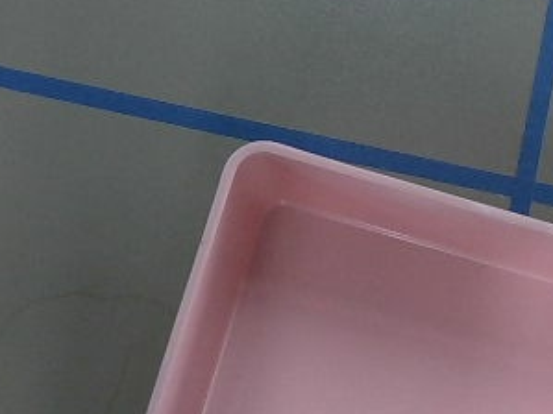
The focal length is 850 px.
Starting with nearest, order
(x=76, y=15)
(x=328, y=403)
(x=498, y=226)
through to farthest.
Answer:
1. (x=498, y=226)
2. (x=328, y=403)
3. (x=76, y=15)

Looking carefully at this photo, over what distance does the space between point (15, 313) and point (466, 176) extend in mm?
226

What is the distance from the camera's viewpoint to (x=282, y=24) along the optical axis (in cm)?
42.8

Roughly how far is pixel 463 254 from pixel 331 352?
79mm

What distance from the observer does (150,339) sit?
0.41 metres

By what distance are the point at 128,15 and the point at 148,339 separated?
0.523ft

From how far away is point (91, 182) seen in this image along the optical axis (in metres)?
0.42

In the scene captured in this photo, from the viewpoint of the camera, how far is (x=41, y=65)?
1.414 feet

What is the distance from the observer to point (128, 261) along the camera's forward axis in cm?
41.9

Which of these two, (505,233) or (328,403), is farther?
(328,403)

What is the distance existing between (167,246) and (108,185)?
0.04 metres

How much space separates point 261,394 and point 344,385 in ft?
0.13

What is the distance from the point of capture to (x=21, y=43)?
1.419ft

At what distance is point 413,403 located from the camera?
0.40 meters

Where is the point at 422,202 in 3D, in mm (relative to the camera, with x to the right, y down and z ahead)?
(56, -2, 326)

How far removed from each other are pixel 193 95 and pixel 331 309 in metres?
0.12

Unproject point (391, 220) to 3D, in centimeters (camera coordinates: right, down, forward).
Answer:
(5.2, 0.6, 38.4)

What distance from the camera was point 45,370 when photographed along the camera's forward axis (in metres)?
0.41

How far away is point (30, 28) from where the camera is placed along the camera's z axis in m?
0.43

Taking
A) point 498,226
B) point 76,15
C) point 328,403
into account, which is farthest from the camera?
point 76,15

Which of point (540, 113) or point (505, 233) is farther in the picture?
point (540, 113)

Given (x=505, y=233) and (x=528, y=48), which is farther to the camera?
(x=528, y=48)

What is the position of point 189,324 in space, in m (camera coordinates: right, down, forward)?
(-0.032, 0.043, 0.320)
